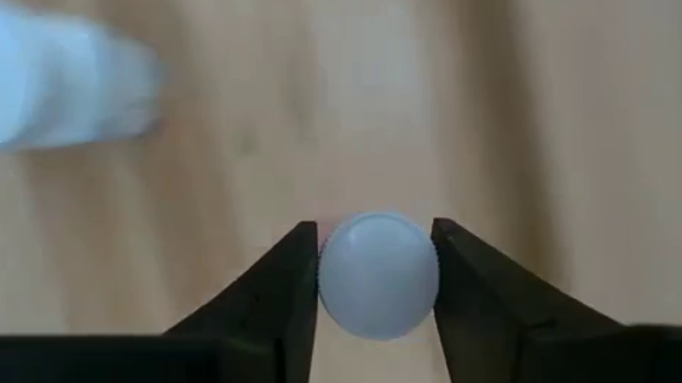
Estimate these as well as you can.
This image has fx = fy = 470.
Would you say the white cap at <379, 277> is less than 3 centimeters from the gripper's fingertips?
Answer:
Yes
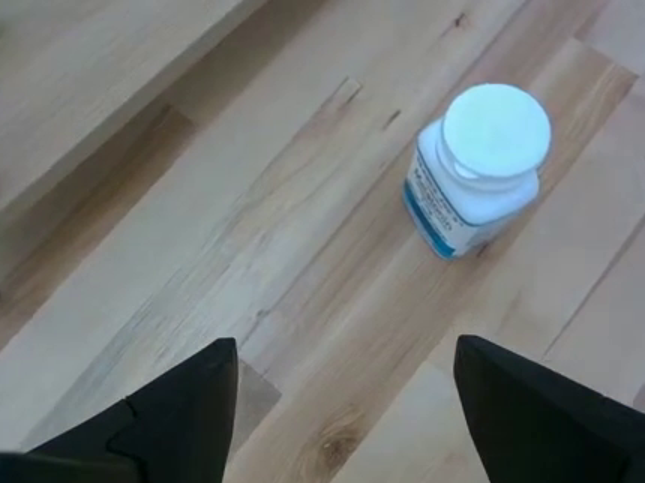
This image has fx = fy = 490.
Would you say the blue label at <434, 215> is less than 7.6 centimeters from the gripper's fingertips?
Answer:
No
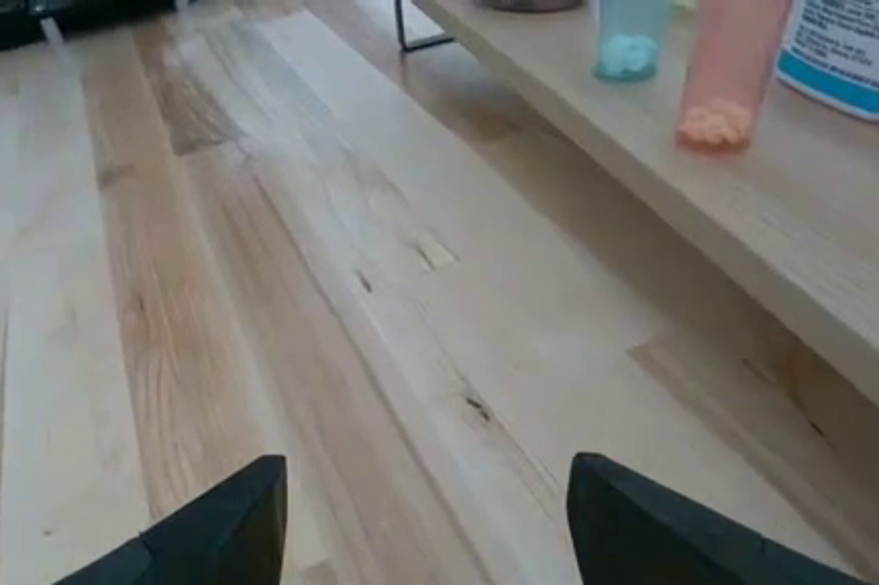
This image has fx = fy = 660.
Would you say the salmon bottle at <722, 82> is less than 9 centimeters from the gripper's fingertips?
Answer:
No
